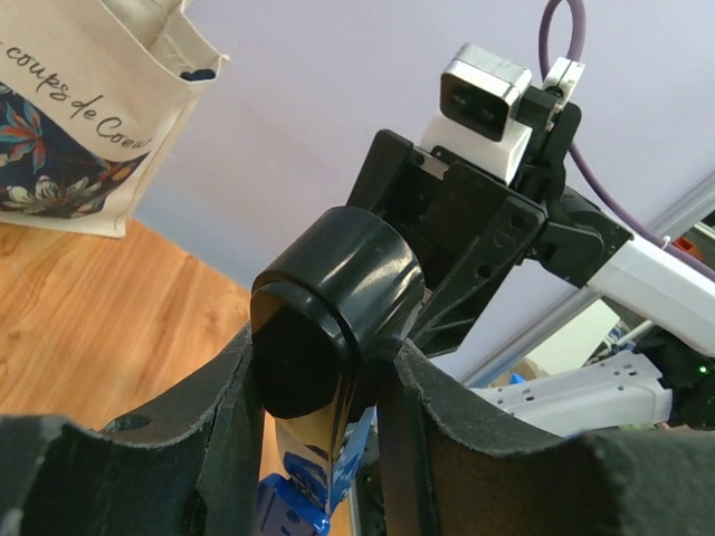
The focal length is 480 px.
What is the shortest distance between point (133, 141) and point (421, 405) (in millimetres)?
402

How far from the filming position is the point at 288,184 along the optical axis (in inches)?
26.95

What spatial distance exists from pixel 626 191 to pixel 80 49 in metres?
0.739

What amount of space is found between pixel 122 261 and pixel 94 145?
181mm

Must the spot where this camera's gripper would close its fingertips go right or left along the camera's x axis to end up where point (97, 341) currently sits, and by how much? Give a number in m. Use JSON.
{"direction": "left", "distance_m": 0.232}

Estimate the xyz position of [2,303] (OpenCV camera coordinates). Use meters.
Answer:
(-0.303, 0.030, 0.390)

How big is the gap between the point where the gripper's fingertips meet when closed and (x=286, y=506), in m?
0.077

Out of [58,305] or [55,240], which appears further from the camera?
[55,240]

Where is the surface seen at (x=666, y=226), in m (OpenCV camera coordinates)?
(0.479, -0.065, 0.777)

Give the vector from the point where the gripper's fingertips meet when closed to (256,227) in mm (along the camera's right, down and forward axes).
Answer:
(-140, -79, 562)

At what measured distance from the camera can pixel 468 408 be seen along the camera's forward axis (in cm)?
8.3

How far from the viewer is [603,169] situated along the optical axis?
735 millimetres

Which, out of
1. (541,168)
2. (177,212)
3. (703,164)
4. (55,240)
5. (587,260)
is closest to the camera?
(541,168)

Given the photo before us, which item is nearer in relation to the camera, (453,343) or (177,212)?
(453,343)

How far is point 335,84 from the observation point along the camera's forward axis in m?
0.623

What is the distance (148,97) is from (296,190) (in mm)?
323

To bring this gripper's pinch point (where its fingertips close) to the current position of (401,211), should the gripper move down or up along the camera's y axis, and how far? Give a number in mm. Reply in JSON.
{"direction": "up", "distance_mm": 55}

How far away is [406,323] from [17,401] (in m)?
0.351

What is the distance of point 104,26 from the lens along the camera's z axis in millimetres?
355

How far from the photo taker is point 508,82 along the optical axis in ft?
0.809

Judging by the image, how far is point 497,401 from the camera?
0.519 metres

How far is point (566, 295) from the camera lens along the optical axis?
83.8 centimetres

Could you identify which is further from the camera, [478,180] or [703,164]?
[703,164]

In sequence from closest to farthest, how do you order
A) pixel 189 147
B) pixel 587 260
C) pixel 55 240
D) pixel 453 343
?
1. pixel 453 343
2. pixel 587 260
3. pixel 55 240
4. pixel 189 147

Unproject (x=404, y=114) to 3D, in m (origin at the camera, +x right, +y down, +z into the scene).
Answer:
(0.062, -0.205, 0.653)

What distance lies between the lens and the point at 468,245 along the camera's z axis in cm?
28.9

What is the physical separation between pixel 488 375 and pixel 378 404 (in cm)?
80.7
